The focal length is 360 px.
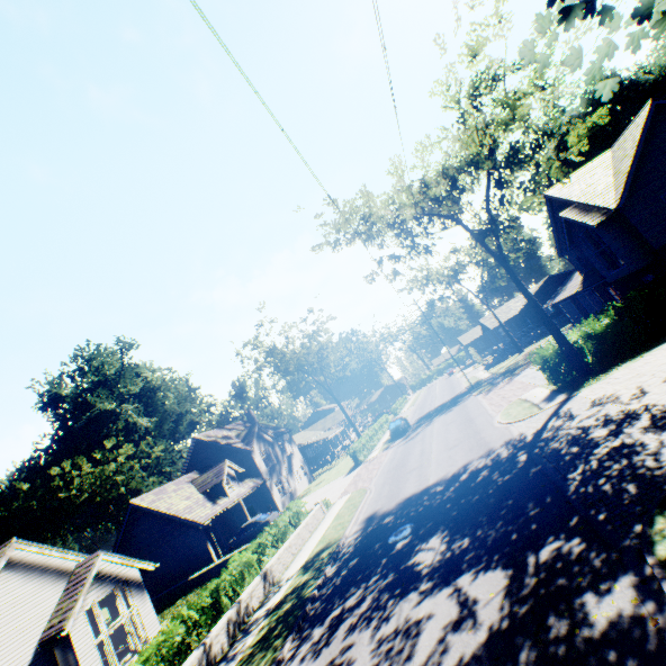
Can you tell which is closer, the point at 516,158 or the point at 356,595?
the point at 356,595

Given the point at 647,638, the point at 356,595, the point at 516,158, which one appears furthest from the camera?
the point at 516,158

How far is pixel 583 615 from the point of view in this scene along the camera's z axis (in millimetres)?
5813

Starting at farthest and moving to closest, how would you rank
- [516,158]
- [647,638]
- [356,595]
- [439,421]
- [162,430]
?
[162,430] > [439,421] > [516,158] > [356,595] > [647,638]

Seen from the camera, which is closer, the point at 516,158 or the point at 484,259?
the point at 516,158

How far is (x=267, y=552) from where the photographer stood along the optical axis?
18.0 metres

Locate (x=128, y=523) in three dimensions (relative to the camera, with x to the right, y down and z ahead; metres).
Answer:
(-16.52, 15.46, 30.19)

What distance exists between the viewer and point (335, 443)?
70529 millimetres

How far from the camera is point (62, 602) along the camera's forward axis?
704 inches

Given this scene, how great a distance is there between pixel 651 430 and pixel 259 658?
1287 centimetres

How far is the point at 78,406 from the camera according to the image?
5677 centimetres

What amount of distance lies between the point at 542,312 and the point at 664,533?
49.1 ft

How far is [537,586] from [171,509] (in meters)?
29.3

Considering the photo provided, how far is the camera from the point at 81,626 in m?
17.4

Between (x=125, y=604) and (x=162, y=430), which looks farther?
(x=162, y=430)

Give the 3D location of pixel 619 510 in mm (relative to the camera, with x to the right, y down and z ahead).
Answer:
(6095, 3756, 7564)

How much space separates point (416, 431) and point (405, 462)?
1071 cm

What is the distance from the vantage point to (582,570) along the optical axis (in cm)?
668

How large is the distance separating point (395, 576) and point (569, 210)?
25.6 metres

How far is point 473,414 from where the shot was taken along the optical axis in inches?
1035

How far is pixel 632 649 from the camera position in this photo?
493 cm

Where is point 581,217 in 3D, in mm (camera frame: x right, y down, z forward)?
(16514, -7671, 23226)

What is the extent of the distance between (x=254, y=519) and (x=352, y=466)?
39.2 feet
